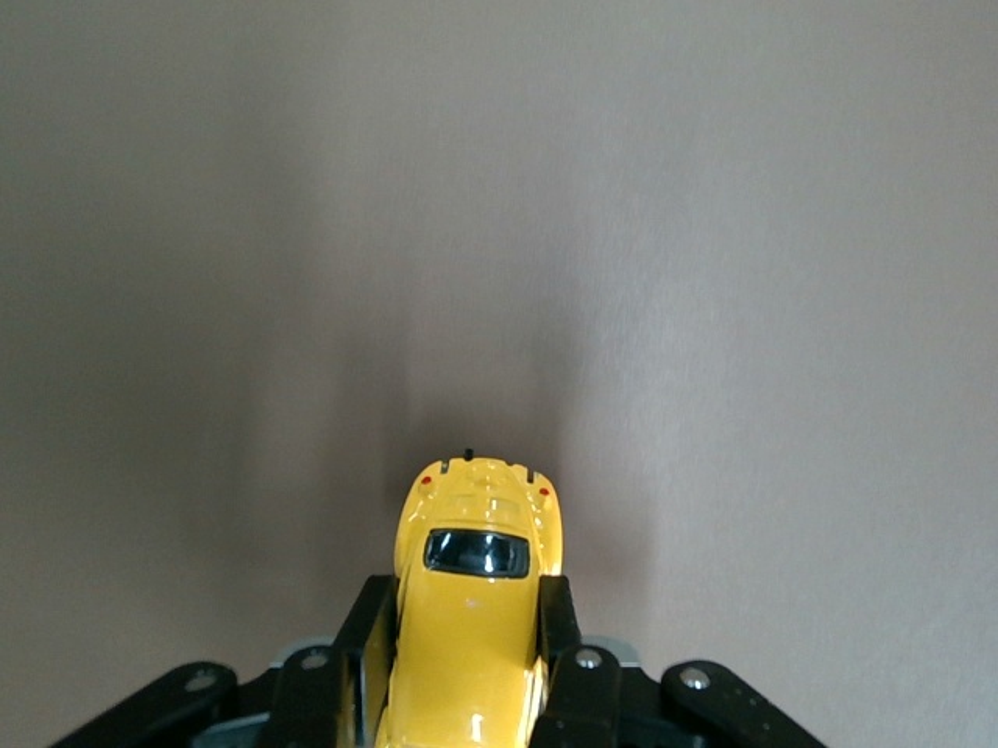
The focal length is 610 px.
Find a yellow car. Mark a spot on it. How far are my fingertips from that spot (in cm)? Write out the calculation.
Where the fingertips would meet: at (465, 609), depth ≈ 16.4 cm
Yellow car: at (479, 525), depth ≈ 14.7 cm
Ahead = object depth - fingertip depth = 14.7 - 16.4 = -1.7 cm
Right of the fingertips ≈ 0.4 cm
Down from the fingertips ≈ -2.7 cm
Total distance = sqrt(ahead^2 + right^2 + down^2) = sqrt((-1.7)^2 + 0.4^2 + (-2.7)^2) = 3.2 cm
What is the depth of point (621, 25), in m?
0.178
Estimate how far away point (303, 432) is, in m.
0.179
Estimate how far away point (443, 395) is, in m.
0.178
